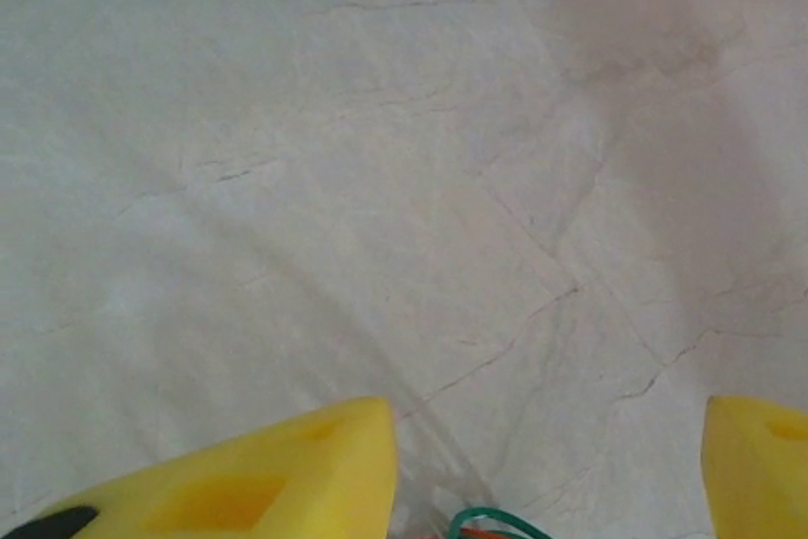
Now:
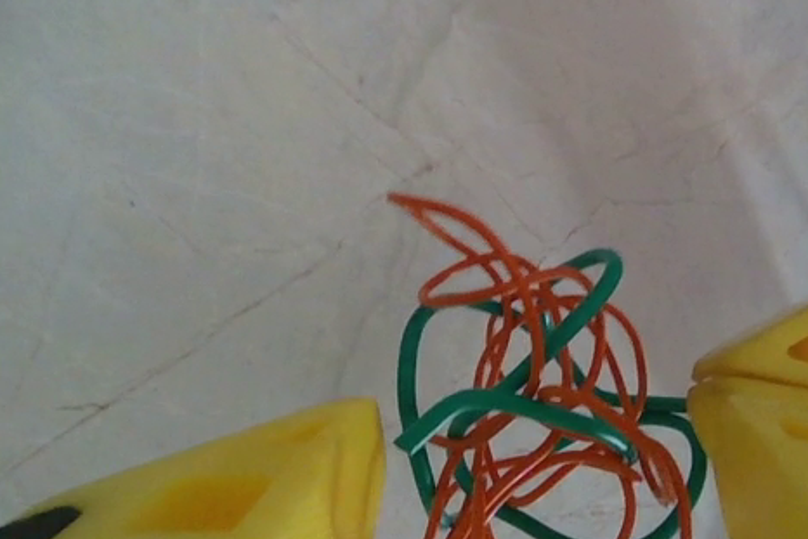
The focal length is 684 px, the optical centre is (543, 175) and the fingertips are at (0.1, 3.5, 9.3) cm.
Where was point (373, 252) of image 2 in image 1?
[533, 352]
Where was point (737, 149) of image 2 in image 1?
out of view
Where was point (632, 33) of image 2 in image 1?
[729, 190]
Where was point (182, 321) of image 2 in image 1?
[409, 389]
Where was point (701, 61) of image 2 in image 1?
[787, 215]
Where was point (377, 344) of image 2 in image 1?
[531, 427]
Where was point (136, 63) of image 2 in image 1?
[397, 202]
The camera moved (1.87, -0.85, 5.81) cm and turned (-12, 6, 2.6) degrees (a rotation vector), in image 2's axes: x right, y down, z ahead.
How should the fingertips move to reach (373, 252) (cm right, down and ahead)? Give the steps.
In image 1: (533, 352)
Lens distortion: small
Without the rotation = (533, 352) rotated by (12, -6, -2.6) degrees = (467, 207)
Disparity in x = 467 − 373 = 94 px
Pixels from centre = 467 − 543 = -76 px
Depth = (focal length × move right − pixels from centre × move ahead) ÷ disparity = (684 × 1.87 − (-76) × 5.81) ÷ 94 = (1279.08 − (-441.56)) ÷ 94 = 1720.64 ÷ 94 = 18.3 cm
Right of the camera = (x − centre x) × depth ÷ focal length = (373 − 543) × 18.3 ÷ 684 = -4.5 cm
Down from the camera = (y − centre y) × depth ÷ focal length = (252 − 175) × 18.3 ÷ 684 = 2.1 cm
Offset = (right, down, depth) − fingertips = (-4.5, 2.1, 18.3) − (0.1, 3.5, 9.3) = (-4.6, -1.4, 9.0) cm
If I closed now, would that point be between the fingertips? no
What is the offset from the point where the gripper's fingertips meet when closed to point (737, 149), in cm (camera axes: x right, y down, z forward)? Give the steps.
In image 1: out of view, so can't triangulate
Depth ≈ 33.7 cm
Right of the camera = (x − centre x) × depth ÷ focal length = (737 − 543) × 33.7 ÷ 684 = 9.6 cm
Down from the camera = (y − centre y) × depth ÷ focal length = (149 − 175) × 33.7 ÷ 684 = -1.3 cm
Offset = (right, down, depth) − fingertips = (9.6, -1.3, 33.7) − (0.1, 3.5, 9.3) = (9.5, -4.8, 24.4) cm
If I closed now, would that point be between the fingertips? no
